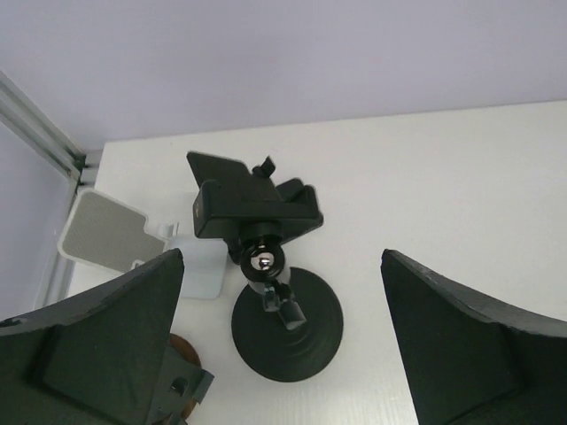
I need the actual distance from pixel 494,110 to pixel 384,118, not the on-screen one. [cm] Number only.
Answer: 14.4
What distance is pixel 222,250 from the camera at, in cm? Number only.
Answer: 38.9
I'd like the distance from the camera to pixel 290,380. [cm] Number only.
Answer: 32.4
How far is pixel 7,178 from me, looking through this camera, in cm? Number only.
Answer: 40.8
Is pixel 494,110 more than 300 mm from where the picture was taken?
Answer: Yes
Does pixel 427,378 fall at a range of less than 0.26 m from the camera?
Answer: Yes
